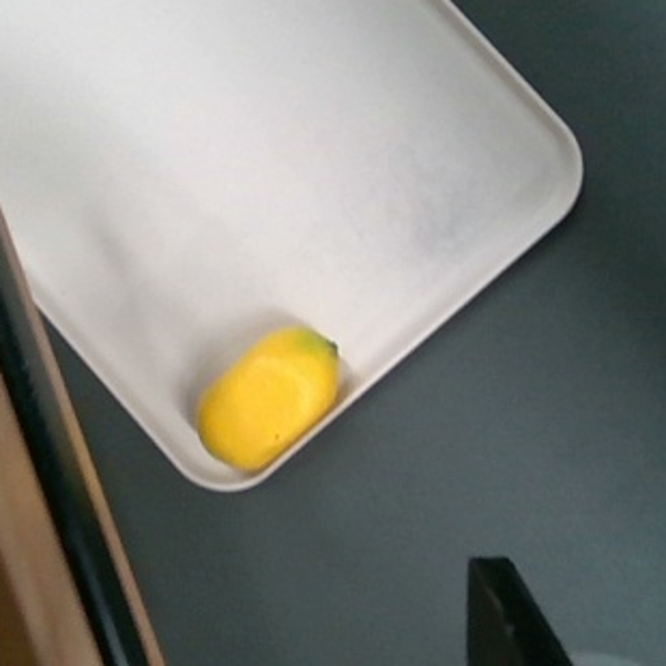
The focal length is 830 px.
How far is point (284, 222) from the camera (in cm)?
44.2
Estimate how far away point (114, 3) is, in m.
0.449
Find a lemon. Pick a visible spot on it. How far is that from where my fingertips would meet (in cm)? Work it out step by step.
Where the fingertips would meet: pixel (216, 573), depth: about 15.5 cm
Lemon: pixel (280, 389), depth: about 40.1 cm
Forward = object depth - fingertip depth = 40.1 - 15.5 = 24.6 cm
Right of the fingertips: about 1.6 cm
Down from the fingertips: about -0.4 cm
Distance = sqrt(forward^2 + right^2 + down^2) = sqrt(24.6^2 + 1.6^2 + (-0.4)^2) = 24.7 cm
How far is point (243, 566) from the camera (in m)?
0.454
